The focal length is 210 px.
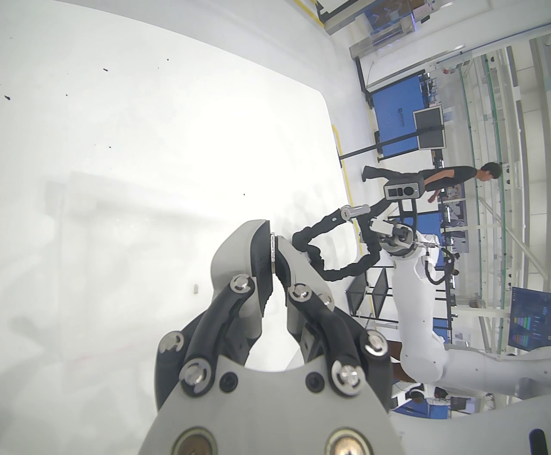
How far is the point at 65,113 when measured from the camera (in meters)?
0.18

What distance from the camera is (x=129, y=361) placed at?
20.1 centimetres

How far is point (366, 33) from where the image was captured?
319.0cm

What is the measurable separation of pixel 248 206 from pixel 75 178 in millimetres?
231

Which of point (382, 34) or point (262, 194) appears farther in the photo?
point (382, 34)

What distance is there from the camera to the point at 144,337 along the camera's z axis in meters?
0.21

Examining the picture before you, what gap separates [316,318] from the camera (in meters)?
0.08

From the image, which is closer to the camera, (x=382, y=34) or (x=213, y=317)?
(x=213, y=317)

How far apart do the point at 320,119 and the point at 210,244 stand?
1.850 feet

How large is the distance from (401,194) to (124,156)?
447 mm

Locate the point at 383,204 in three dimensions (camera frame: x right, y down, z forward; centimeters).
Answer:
(22.4, -6.1, 40.2)

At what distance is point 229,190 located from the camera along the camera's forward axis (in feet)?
1.09

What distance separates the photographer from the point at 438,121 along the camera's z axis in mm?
1885

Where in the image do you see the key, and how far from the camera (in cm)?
[273,255], 12.2 cm

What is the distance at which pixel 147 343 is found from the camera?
0.21 metres

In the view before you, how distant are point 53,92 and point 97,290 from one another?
19.2cm

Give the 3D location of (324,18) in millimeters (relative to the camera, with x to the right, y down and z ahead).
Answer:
(739, -2964, 2614)
